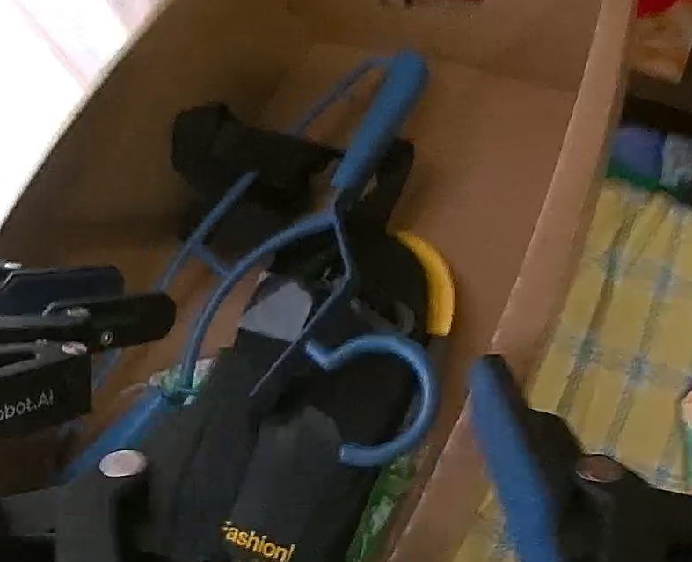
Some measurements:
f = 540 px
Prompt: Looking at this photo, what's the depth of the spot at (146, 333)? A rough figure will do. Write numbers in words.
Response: eighteen centimetres

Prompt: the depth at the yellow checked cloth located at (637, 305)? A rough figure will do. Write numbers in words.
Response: twenty-four centimetres

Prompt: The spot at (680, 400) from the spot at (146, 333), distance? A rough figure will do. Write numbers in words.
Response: twenty-three centimetres

